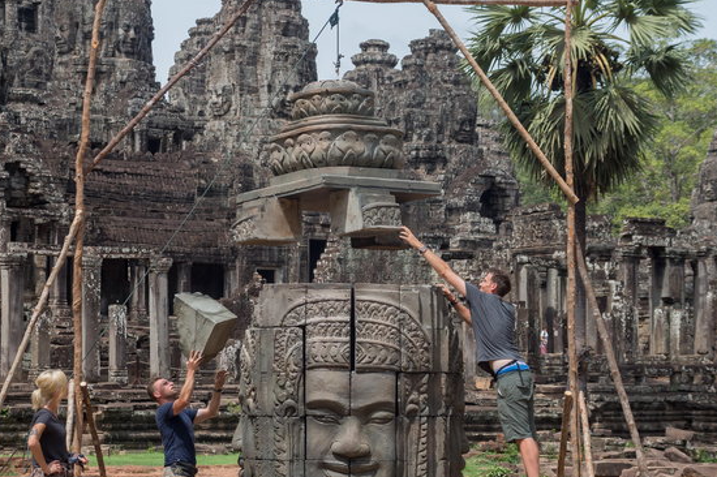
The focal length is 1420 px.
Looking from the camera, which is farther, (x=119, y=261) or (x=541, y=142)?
(x=119, y=261)

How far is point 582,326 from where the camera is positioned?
998 inches

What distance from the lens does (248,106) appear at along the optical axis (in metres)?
58.2

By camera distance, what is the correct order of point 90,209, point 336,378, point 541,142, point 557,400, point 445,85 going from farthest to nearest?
point 445,85, point 90,209, point 557,400, point 541,142, point 336,378

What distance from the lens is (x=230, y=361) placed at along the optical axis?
33499mm

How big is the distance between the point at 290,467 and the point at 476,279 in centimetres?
2464

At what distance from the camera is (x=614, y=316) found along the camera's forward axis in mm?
36948

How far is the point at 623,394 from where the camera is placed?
997 cm

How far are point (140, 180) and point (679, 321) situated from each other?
17.2 meters

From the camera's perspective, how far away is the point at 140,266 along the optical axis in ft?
136

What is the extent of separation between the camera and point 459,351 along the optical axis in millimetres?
9757

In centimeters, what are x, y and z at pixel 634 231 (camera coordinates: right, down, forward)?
(718, -19, 3702)

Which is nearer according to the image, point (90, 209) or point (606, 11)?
point (606, 11)

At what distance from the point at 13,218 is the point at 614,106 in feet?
63.3

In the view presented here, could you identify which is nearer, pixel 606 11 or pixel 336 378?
pixel 336 378

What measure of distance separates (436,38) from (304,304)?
52.1 meters

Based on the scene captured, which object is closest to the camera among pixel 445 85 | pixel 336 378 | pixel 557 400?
pixel 336 378

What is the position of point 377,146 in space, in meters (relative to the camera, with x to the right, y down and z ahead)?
(0.14, -0.67, 10.39)

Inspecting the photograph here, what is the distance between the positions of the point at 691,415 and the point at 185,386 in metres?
19.4

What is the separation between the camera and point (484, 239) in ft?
147

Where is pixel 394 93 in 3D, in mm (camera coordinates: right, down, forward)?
(1529, -6192, 60867)

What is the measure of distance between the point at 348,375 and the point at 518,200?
153 ft

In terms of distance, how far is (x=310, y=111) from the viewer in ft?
34.8
